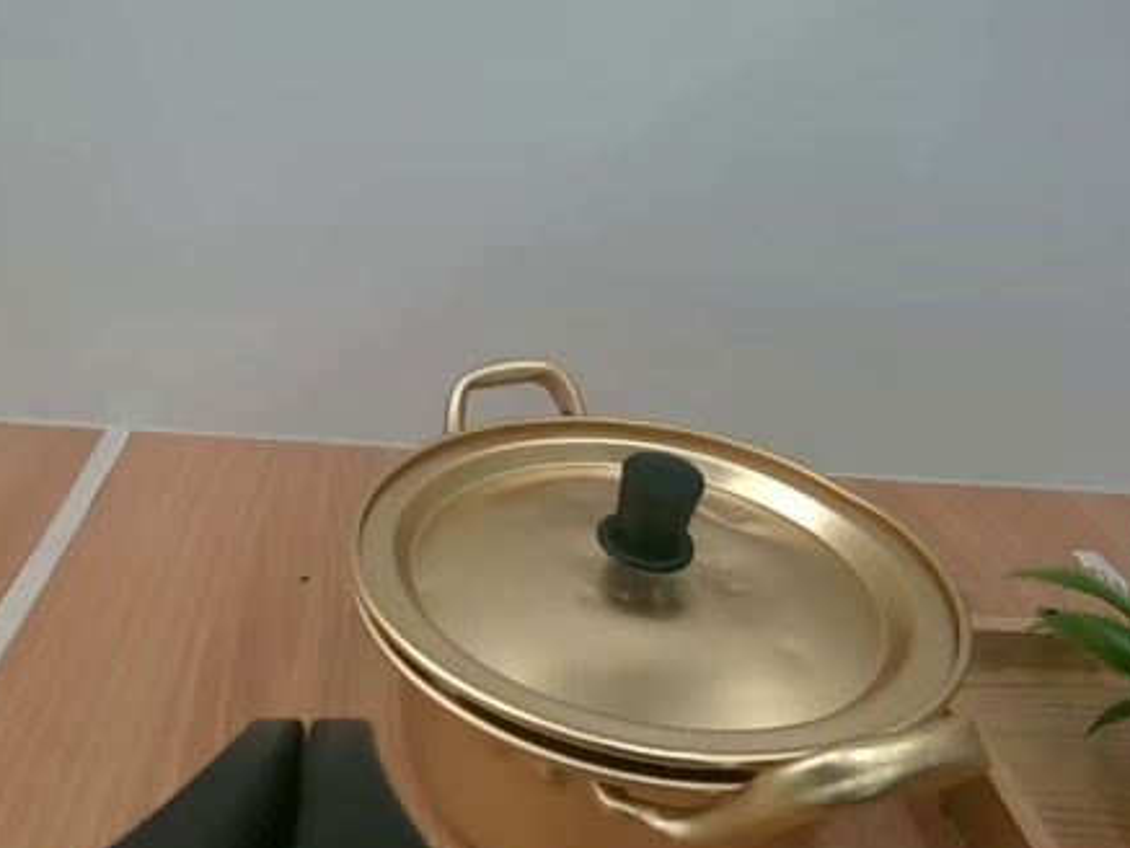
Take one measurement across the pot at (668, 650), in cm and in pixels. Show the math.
True span ≈ 15.8 cm
Edge pixels: (352, 548), (942, 785)
Span in the image = √((942 - 352)² + (785 - 548)²) = 636 px
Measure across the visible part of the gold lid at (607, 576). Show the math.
True span ≈ 16.8 cm
Edge pixels: (377, 485), (942, 708)
Span in the image = √((942 - 377)² + (708 - 485)²) = 607 px
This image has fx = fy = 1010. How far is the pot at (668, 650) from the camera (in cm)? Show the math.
Depth = focal length × true span / span in the image = 1010 × 15.8 / 636 = 25.1 cm
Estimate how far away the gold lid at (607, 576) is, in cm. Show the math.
Depth = focal length × true span / span in the image = 1010 × 16.8 / 607 = 28.0 cm
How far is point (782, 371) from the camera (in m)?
0.469
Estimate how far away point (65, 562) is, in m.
0.398
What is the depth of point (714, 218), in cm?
43.4
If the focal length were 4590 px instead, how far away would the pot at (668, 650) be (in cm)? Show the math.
Depth = focal length × true span / span in the image = 4590 × 15.8 / 636 = 114.0 cm
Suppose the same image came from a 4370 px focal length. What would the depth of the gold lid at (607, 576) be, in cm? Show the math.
Depth = focal length × true span / span in the image = 4370 × 16.8 / 607 = 120.9 cm
